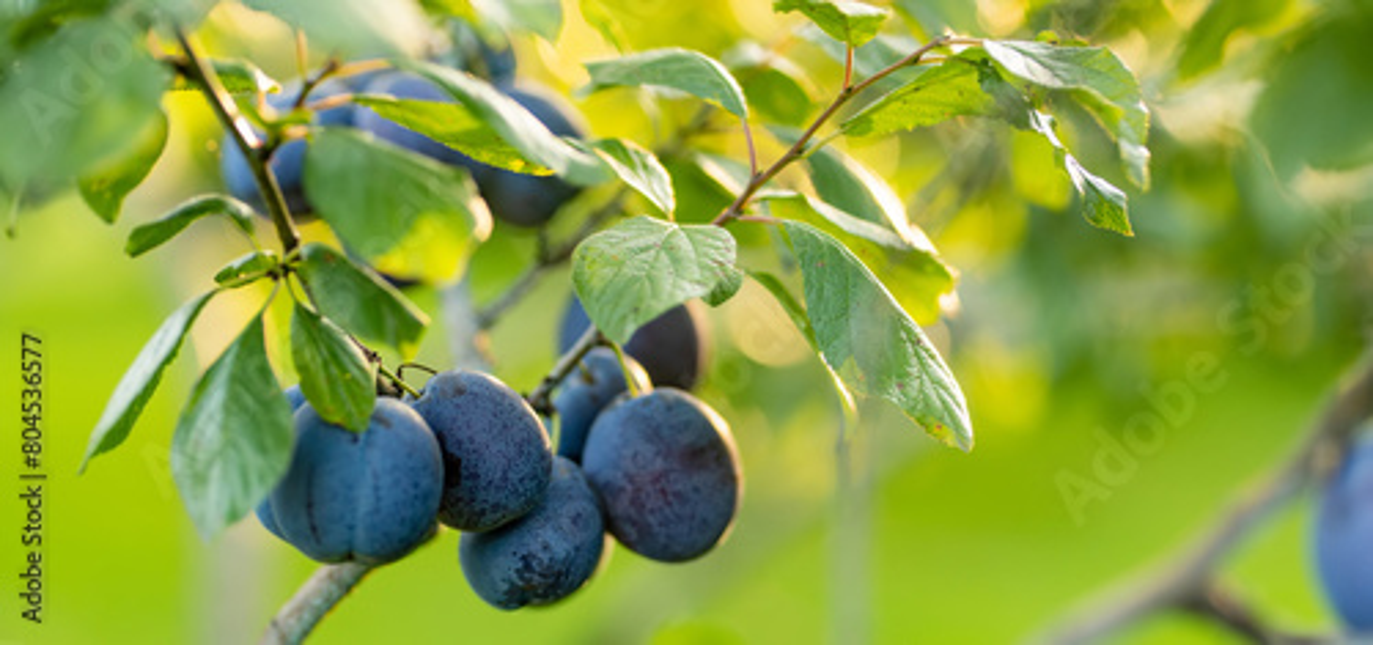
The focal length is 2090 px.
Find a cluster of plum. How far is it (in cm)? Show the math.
Location: (517, 473)
Edges: (259, 506), (731, 440)
Size in pixels = √((731 − 259)² + (506 − 440)²) = 477 px
True size ≈ 11.9 cm
Depth = focal length × true size / size in pixels = 2090 × 11.9 / 477 = 52.1 cm
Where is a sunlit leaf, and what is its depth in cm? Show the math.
Location: (232, 435)
Edges: (210, 536), (259, 317)
Size in pixels = √((259 − 210)² + (536 − 317)²) = 224 px
True size ≈ 4.7 cm
Depth = focal length × true size / size in pixels = 2090 × 4.7 / 224 = 43.9 cm
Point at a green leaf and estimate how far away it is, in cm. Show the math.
Location: (874, 338)
Edges: (783, 226), (967, 448)
Size in pixels = √((967 − 783)² + (448 − 226)²) = 288 px
True size ≈ 6.5 cm
Depth = focal length × true size / size in pixels = 2090 × 6.5 / 288 = 47.2 cm
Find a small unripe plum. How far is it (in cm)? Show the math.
Location: (665, 473)
Edges: (632, 399), (698, 555)
Size in pixels = √((698 − 632)² + (555 − 399)²) = 169 px
True size ≈ 4.5 cm
Depth = focal length × true size / size in pixels = 2090 × 4.5 / 169 = 55.7 cm
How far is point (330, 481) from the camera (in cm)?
47.8
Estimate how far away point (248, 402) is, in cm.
44.7
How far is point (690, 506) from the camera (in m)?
0.552
